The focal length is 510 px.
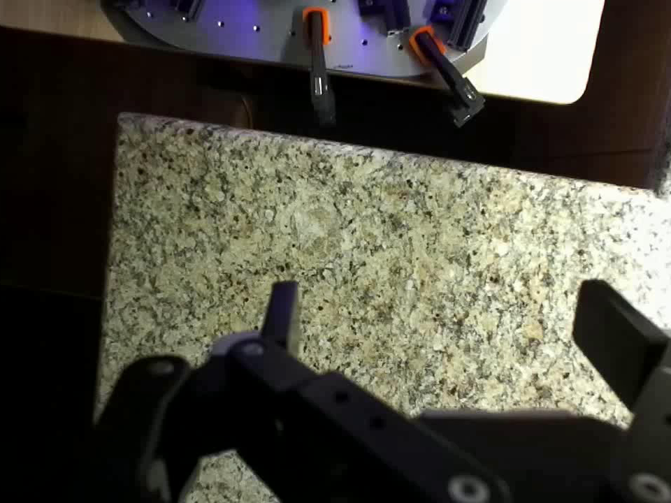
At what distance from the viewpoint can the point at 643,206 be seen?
514 millimetres

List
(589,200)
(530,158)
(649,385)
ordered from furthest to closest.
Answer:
(530,158), (589,200), (649,385)

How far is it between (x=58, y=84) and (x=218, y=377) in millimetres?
1566

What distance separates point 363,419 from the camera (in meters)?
0.09

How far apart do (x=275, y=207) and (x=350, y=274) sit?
0.11 meters

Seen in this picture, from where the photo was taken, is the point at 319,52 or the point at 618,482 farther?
the point at 319,52

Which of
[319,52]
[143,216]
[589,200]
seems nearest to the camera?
[319,52]

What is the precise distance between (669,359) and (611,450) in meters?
0.04

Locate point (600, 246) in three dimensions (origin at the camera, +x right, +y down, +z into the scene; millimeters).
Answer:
(272, -5, 523)

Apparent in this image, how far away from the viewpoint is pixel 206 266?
1.833 ft

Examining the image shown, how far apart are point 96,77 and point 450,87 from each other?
1220 millimetres

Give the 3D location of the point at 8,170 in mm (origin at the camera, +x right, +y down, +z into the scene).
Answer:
(-920, -227, 1460)

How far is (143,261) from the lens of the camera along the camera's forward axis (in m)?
0.56

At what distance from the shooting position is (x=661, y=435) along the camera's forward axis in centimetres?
8.1

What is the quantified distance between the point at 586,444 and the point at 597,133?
27.91 inches

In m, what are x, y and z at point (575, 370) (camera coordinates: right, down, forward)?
(0.256, 0.127, 0.542)

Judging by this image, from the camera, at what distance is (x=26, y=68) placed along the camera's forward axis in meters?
1.42

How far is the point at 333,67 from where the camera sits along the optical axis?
1.692 ft

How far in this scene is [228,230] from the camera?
0.55 metres

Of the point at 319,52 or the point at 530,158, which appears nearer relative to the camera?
the point at 319,52

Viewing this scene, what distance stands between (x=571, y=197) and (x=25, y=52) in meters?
1.49

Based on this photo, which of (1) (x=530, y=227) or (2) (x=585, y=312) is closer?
(2) (x=585, y=312)

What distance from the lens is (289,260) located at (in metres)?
0.55
